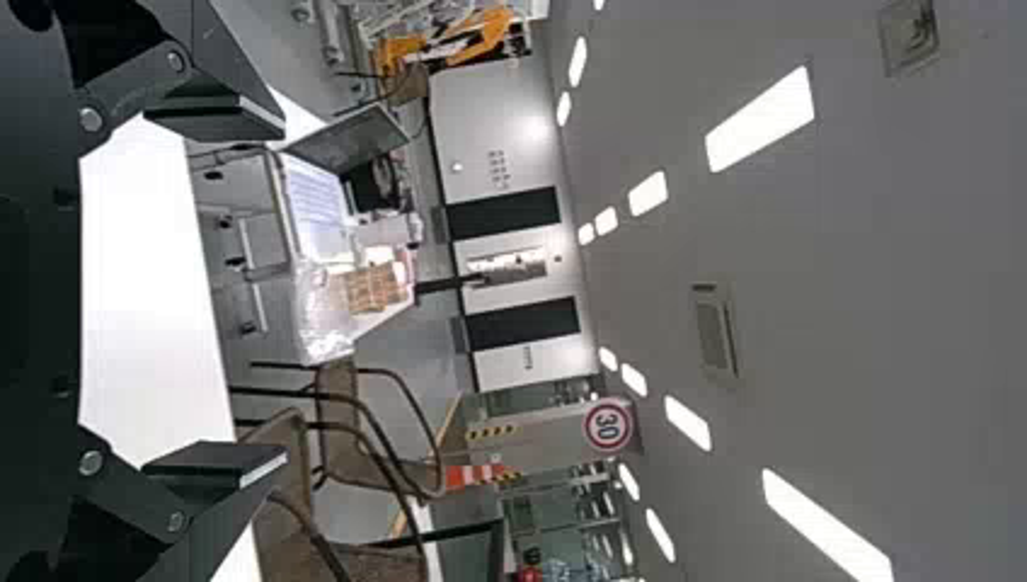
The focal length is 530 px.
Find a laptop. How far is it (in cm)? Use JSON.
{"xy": [350, 137], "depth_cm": 117.4}
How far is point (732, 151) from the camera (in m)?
3.36
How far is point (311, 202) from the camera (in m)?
1.21
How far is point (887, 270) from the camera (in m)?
2.21
